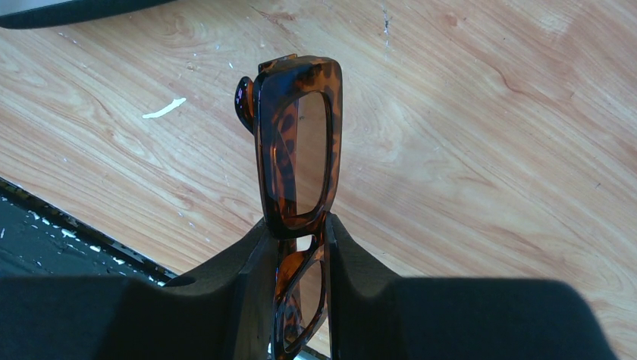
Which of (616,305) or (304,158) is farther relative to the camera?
(616,305)

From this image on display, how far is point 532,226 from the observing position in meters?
0.242

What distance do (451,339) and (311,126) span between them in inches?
3.64

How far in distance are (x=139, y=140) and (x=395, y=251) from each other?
205mm

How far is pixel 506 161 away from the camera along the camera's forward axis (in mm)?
231

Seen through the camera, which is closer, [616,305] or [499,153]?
[499,153]

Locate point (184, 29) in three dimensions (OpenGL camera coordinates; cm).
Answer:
(-8.9, 10.0, -21.4)

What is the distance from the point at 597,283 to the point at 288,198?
275 millimetres

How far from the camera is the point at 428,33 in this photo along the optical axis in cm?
21.3

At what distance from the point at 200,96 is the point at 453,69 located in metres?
0.173

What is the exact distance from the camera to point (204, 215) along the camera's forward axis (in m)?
0.244

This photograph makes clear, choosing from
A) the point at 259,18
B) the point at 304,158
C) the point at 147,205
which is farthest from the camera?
the point at 147,205

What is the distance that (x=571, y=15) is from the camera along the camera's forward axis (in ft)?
0.686

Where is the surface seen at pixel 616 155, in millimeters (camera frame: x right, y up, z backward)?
(209, 17, -229)

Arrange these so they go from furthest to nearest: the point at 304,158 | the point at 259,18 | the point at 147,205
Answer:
the point at 147,205 → the point at 259,18 → the point at 304,158

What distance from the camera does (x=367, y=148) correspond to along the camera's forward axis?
0.756ft

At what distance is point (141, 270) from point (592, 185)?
1.132ft

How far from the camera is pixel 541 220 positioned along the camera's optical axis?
241 mm

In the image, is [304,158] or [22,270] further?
[22,270]

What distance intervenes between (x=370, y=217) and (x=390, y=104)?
8.2 centimetres

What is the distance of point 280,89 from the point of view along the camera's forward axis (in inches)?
3.85

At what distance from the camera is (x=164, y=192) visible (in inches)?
9.44

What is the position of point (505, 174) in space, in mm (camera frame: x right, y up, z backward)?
(134, 4, -233)
